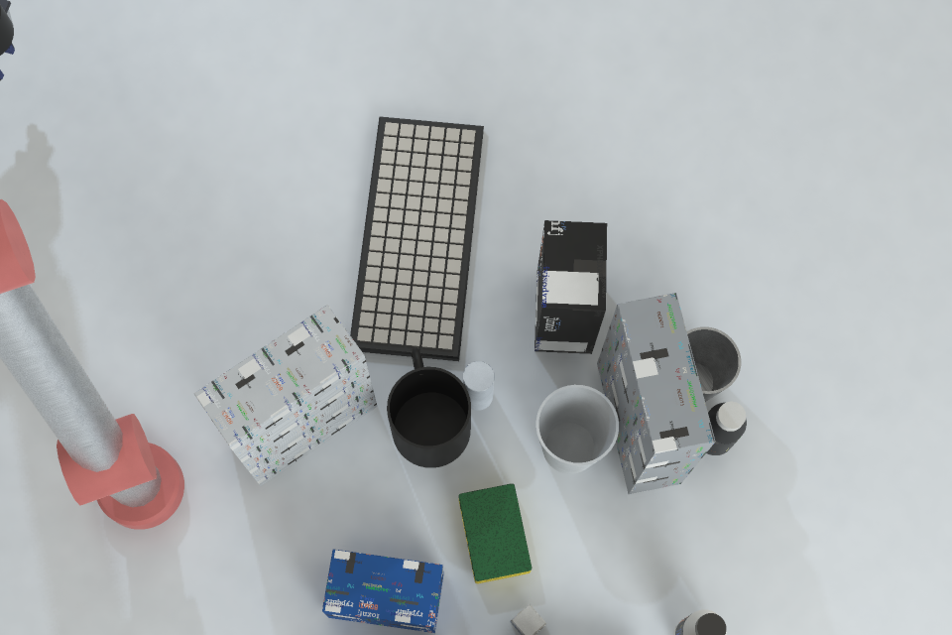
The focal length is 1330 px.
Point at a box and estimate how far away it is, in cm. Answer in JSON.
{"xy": [291, 395], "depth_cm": 132.6}
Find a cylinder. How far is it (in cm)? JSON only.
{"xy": [479, 384], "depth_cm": 146.2}
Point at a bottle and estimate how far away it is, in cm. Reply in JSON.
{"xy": [726, 426], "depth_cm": 143.0}
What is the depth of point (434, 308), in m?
1.562
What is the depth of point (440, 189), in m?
1.609
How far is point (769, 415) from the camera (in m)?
1.542
